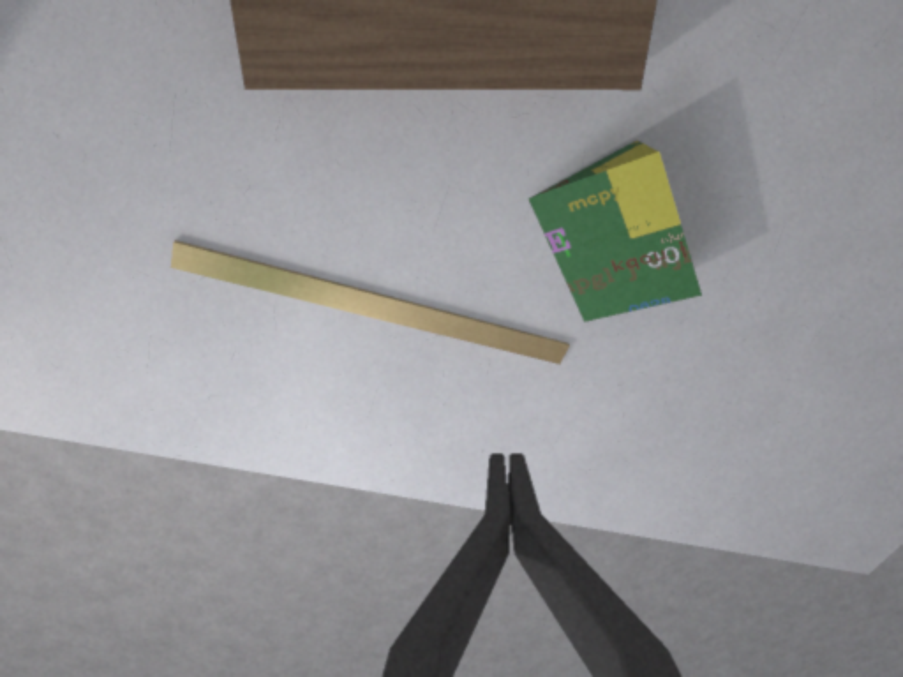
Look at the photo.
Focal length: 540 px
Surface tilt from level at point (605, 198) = 23°
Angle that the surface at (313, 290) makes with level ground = 1°
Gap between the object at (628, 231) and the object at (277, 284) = 19 mm
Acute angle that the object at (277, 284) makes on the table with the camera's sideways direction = 20°
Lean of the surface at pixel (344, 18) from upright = 90°
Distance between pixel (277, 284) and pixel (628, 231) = 219 mm
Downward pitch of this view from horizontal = 58°
